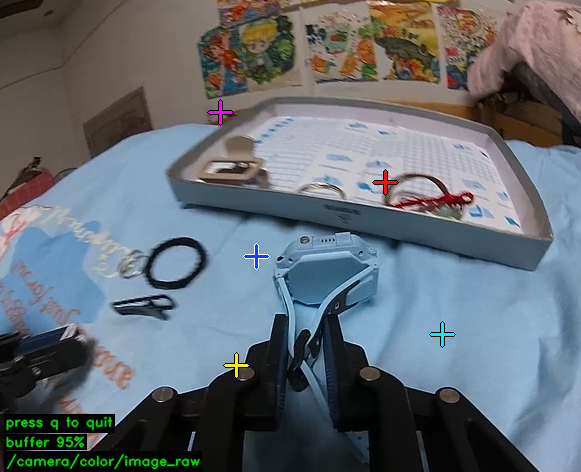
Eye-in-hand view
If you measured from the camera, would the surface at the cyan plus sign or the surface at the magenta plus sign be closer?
The surface at the cyan plus sign.
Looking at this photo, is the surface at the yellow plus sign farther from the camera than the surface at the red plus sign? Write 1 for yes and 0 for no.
0
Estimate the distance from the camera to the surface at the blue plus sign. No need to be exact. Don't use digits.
Nineteen centimetres.
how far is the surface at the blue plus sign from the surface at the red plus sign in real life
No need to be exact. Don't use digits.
Fourteen centimetres.
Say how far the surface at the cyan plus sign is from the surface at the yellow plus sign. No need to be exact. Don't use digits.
Ten centimetres.
